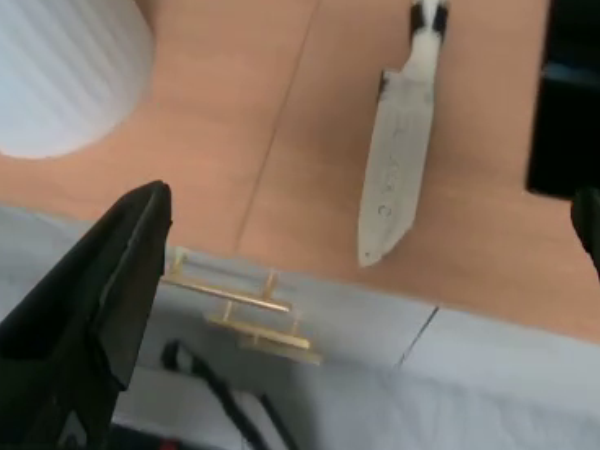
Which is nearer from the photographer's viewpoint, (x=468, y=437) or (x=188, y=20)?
(x=188, y=20)

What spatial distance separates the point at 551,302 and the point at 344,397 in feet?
2.590

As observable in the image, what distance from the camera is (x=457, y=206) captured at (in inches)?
15.37

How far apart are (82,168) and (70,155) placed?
1.4 centimetres

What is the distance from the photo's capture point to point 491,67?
1.402 ft

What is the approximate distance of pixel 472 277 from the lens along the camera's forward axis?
0.374 metres

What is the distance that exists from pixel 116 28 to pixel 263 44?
12.6 cm

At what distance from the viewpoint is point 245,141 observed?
0.425 meters

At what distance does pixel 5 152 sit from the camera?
418mm

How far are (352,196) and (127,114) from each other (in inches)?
7.70

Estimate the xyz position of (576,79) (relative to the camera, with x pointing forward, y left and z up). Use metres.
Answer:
(0.416, -0.224, 0.118)

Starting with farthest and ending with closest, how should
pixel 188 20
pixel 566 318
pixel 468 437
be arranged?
1. pixel 468 437
2. pixel 188 20
3. pixel 566 318

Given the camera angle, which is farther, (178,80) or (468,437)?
(468,437)

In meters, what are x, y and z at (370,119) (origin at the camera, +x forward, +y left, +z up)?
(0.422, -0.057, 0.084)

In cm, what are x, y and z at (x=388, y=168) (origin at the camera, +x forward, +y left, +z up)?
(39.4, -6.7, 4.2)

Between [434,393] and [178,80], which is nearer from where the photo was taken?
[178,80]

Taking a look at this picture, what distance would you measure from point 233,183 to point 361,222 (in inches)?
4.02

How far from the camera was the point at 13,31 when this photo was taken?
1.018 feet

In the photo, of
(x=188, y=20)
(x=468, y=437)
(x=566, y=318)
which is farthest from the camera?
(x=468, y=437)

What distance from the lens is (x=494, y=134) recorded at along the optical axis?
407mm

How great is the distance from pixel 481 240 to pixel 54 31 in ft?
1.022

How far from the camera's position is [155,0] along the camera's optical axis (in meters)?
0.483

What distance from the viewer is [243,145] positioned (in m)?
0.424
